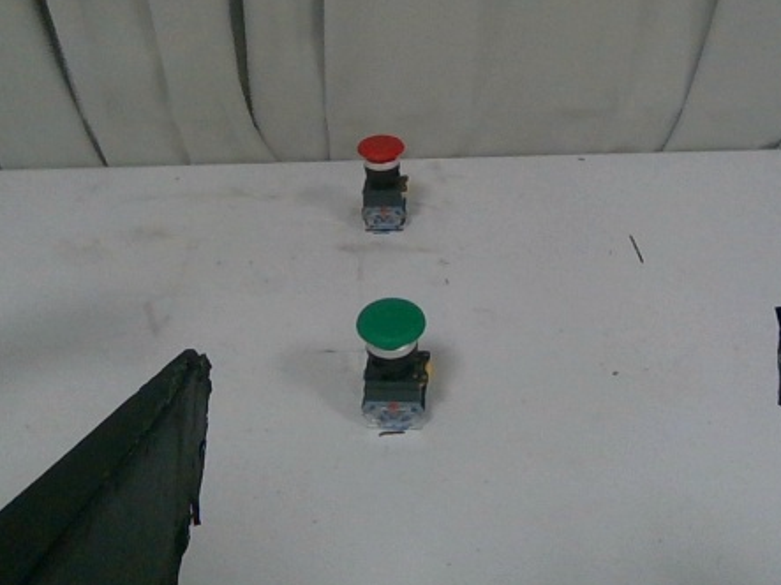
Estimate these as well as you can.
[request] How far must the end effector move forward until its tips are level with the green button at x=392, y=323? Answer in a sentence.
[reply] Looking down the gripper's axis, the fingertips are behind the green button at x=392, y=323 by 224 millimetres.
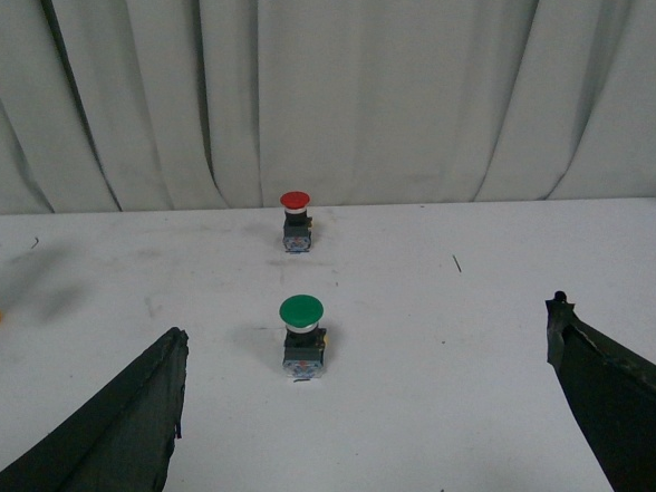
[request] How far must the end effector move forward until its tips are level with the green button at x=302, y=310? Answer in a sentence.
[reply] Looking down the gripper's axis, the fingertips are behind the green button at x=302, y=310 by 224 millimetres.
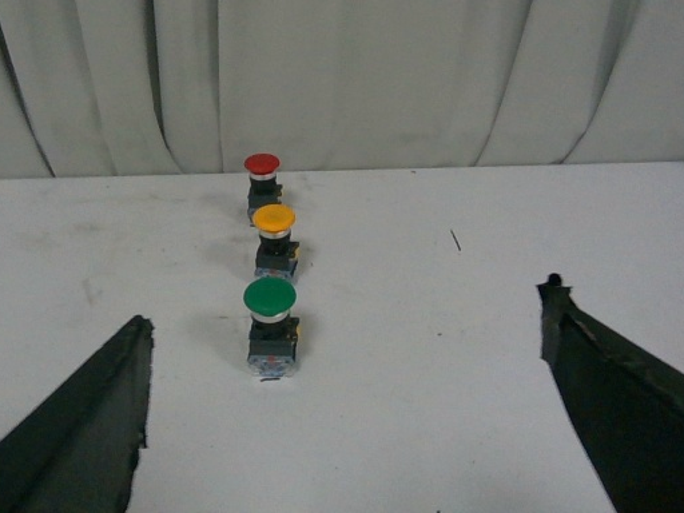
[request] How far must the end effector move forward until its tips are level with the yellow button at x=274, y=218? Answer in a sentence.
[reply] Looking down the gripper's axis, the fingertips are behind the yellow button at x=274, y=218 by 332 millimetres.
